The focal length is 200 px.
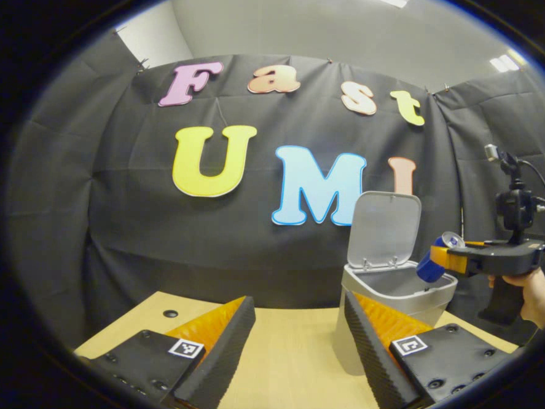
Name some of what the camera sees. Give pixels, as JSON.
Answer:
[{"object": "desktop", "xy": [285, 366]}, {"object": "can", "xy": [427, 272]}]

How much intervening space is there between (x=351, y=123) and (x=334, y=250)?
68.7 cm

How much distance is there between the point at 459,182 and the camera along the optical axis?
773 millimetres

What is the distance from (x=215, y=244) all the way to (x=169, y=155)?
0.48 metres

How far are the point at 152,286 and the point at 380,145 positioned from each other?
1347 mm

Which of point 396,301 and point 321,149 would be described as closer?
point 396,301

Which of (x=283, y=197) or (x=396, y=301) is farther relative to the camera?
(x=283, y=197)

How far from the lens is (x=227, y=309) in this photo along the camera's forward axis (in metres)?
0.12

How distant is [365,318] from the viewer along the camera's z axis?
3.72 inches

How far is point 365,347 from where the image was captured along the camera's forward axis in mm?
71

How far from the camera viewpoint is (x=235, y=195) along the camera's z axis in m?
0.76

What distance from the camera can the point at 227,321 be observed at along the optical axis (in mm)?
103

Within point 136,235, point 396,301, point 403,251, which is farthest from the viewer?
point 136,235

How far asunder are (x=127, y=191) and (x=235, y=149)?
553 millimetres

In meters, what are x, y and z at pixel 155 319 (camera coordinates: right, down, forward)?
(-0.435, 0.447, 0.488)

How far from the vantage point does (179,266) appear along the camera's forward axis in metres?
0.73

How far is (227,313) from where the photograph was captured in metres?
0.12

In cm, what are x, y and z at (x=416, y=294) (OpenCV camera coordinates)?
(24.4, 17.8, 23.8)
